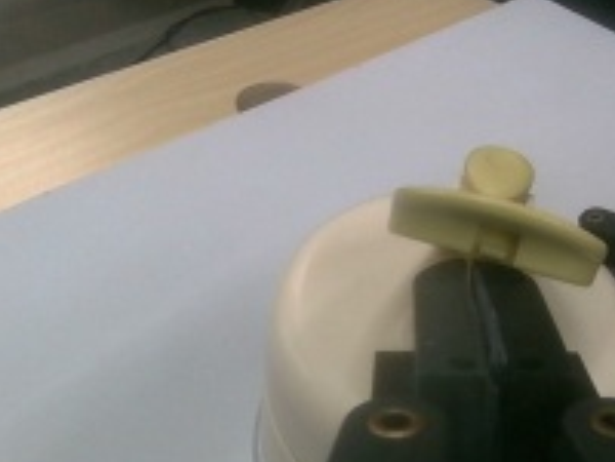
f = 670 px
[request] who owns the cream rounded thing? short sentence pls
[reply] I can't tell who owns it from a photo.
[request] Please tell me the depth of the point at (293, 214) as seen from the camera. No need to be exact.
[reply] Its depth is about 32 cm.
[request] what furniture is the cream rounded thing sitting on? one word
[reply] Table
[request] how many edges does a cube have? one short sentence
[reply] A cube has 12 edges.
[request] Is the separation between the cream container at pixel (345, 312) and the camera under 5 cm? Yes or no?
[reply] No.
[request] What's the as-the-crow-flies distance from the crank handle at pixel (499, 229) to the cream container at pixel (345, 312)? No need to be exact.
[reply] Estimated: 3 cm.
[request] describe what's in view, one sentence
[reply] A black gripper is in front of a rounded cream object with a yellow-green knobbed piece above it, with a pale surface and a light wood strip behind.
